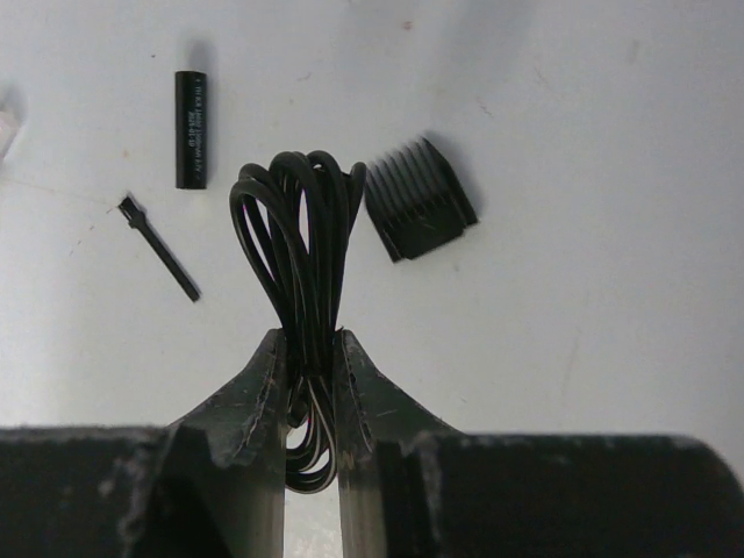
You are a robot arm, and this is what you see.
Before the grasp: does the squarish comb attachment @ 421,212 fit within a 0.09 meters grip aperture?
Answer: yes
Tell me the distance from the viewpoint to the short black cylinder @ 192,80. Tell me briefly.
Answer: Looks like 0.276 meters.
